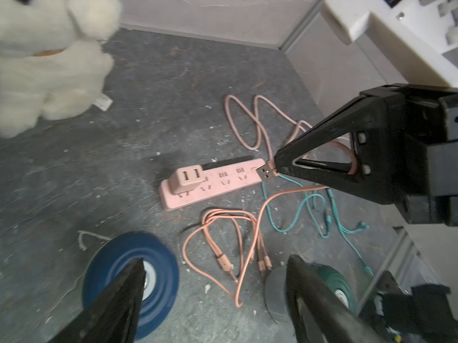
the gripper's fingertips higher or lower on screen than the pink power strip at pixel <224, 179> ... Lower.
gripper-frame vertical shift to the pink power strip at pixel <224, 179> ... Down by 11.3 cm.
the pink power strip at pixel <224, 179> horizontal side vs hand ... Right.
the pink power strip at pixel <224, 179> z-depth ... 36.7 cm.
